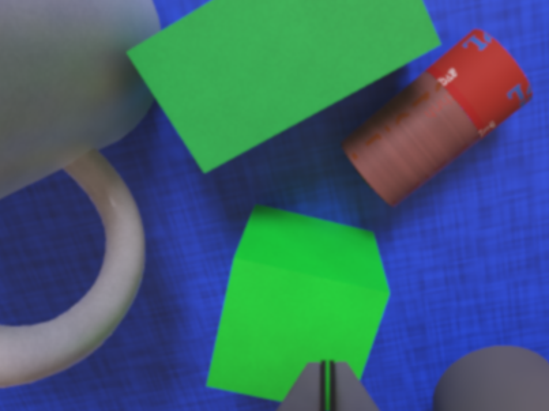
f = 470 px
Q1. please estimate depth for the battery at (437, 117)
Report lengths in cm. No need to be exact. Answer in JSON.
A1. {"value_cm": 12}

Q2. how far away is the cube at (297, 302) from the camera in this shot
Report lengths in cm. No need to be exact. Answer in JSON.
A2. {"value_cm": 13}

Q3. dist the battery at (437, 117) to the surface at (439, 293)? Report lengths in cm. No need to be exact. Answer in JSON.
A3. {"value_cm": 7}

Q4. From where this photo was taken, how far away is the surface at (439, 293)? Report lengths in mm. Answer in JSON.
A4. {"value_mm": 167}

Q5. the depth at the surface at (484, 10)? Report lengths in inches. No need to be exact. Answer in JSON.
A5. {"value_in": 5}

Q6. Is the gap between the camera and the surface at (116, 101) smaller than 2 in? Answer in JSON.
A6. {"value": false}

